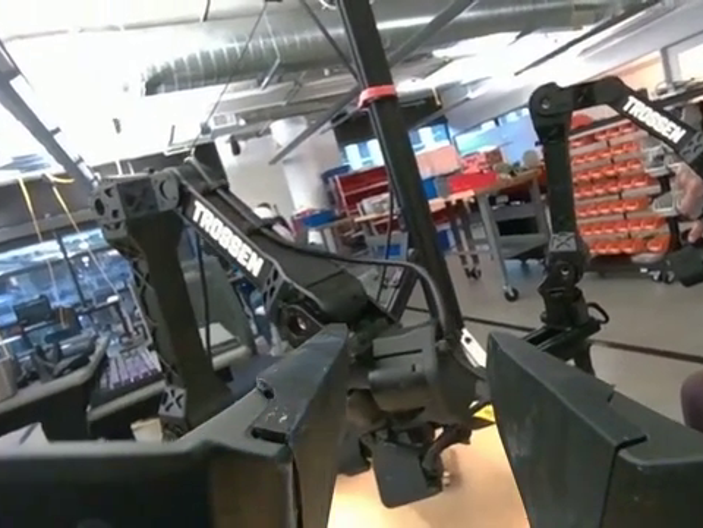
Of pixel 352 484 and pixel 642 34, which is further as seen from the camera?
pixel 642 34

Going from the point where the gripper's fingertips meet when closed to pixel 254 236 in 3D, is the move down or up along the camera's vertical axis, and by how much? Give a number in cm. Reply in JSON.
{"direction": "up", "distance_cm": 4.4}

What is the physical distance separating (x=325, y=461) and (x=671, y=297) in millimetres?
3613

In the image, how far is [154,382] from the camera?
109.1 cm

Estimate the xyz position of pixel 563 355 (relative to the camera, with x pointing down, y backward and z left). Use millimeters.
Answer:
(148, -740, -342)

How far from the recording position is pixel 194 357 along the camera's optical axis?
0.54 meters

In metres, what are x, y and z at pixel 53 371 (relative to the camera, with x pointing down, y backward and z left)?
(0.235, -1.073, 0.647)

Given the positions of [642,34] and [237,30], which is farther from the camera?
[642,34]

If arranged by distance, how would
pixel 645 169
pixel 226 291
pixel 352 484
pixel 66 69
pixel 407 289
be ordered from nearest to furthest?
pixel 352 484
pixel 407 289
pixel 226 291
pixel 645 169
pixel 66 69

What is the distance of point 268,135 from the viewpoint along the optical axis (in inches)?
223.02

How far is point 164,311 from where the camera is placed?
518mm

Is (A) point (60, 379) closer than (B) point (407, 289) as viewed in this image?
No

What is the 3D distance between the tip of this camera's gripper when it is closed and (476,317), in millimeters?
3671

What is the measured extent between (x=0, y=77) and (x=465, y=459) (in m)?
3.11

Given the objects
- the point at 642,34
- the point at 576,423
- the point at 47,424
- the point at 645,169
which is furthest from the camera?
the point at 642,34

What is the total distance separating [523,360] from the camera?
0.08 meters

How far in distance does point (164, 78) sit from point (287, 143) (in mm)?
1834

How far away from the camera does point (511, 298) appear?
3810 mm

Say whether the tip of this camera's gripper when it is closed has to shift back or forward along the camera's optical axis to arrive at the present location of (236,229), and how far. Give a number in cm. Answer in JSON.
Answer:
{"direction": "forward", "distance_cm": 32.0}

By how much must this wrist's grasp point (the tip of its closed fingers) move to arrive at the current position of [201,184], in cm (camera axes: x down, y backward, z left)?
(-9.6, -35.6, 16.0)

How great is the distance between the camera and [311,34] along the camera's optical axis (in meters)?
4.21

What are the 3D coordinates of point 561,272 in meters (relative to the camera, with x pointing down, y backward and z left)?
(0.014, -0.758, -0.347)

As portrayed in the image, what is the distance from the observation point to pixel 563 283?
0.76 meters

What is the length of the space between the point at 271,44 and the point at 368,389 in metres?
4.31

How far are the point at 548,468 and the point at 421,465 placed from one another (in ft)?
1.18

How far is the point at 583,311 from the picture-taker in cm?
77.1

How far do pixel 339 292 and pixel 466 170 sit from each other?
375.2 centimetres
